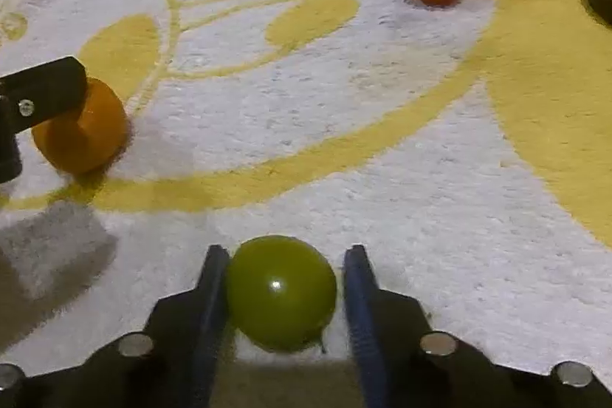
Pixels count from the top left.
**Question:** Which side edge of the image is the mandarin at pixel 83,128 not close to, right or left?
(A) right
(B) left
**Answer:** A

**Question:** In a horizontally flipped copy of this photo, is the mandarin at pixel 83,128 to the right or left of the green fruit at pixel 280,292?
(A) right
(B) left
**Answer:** A

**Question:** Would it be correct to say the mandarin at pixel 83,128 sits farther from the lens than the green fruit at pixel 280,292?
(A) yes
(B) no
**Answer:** A

